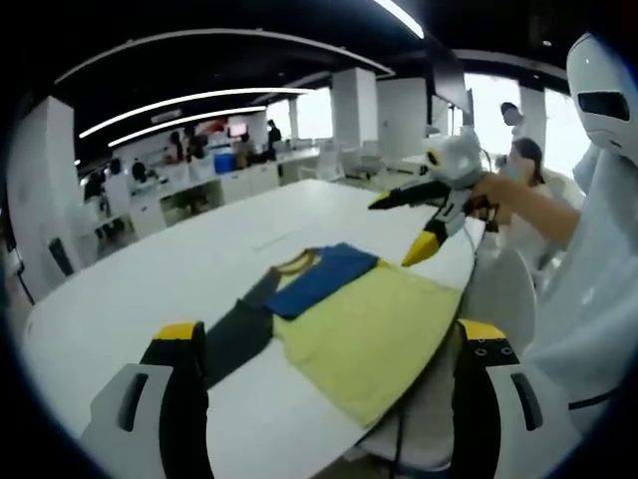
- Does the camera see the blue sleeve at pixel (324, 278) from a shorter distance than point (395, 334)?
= No.
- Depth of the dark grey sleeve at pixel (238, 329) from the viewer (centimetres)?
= 37.7
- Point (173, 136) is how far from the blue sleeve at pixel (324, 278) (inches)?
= 155.9
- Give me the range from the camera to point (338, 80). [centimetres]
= 387.1
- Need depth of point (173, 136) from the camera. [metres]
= 2.715
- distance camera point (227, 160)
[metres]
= 2.272
